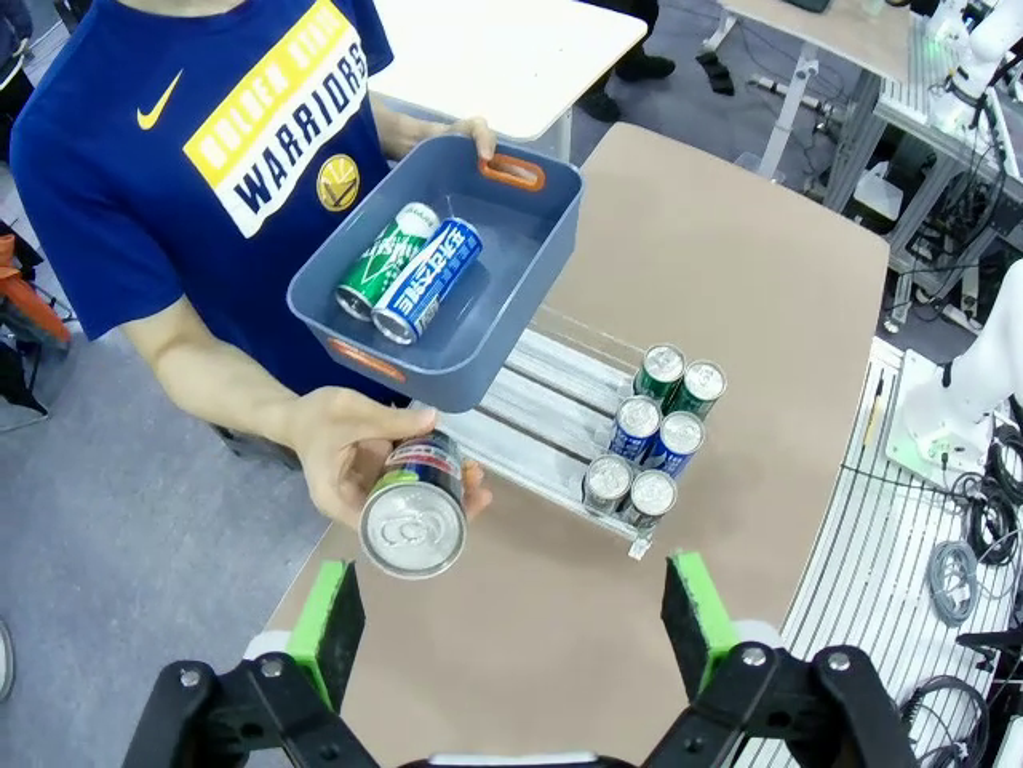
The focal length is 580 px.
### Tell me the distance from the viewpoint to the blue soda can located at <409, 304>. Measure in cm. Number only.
52.7

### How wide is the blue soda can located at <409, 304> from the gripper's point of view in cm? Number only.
5.1

